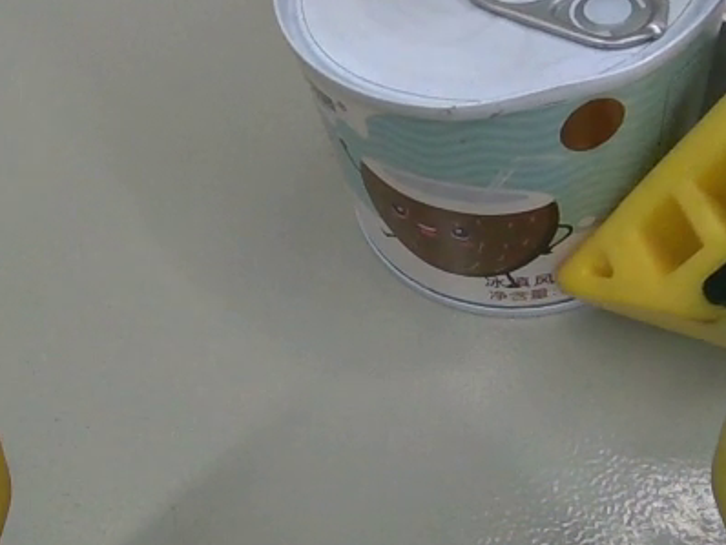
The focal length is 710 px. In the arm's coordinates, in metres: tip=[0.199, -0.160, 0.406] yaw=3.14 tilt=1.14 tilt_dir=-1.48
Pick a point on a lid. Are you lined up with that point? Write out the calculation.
Lid: at (382, 11)
Where the gripper would land if it went straight down: (407, 530)
Gap right in the picture ≈ 0.010 m (as if seen from straight overhead; perspective puts the point's pixel left of the landing spot)
Gap up in the picture ≈ 0.058 m
Picture right, in the arm's axes = (cos(yaw), sin(yaw)) = (cos(3.14), sin(3.14)) = (-1.000, 0.002)
Picture up, in the arm's axes = (-sin(yaw), cos(yaw)) = (-0.002, -1.000)
Move = gap right × picture right + gap up × picture up = 0.010 × (-1.000, 0.002) + 0.058 × (-0.002, -1.000) = (-0.010, -0.058) m
New position = tip + move = (0.199, -0.160) + (-0.010, -0.058) = (0.189, -0.218) m
Distance to move = √((-0.010)² + (-0.058)²) = 0.059 m
Lined up (within 0.02 m)? 0.059 ≥ 0.02, so no
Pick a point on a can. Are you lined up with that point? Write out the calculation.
Can: at (498, 2)
Where the gripper would land if it went straight down: (407, 530)
Gap right in the picture ≈ 0.027 m
Gap up in the picture ≈ 0.055 m
Picture right, in the arm's axes = (cos(yaw), sin(yaw)) = (cos(3.14), sin(3.14)) = (-1.000, 0.002)
Picture up, in the arm's axes = (-sin(yaw), cos(yaw)) = (-0.002, -1.000)
Move = gap right × picture right + gap up × picture up = 0.027 × (-1.000, 0.002) + 0.055 × (-0.002, -1.000) = (-0.027, -0.055) m
New position = tip + move = (0.199, -0.160) + (-0.027, -0.055) = (0.172, -0.215) m
Distance to move = √((-0.027)² + (-0.055)²) = 0.061 m
Lined up (within 0.02 m)? 0.061 ≥ 0.02, so no
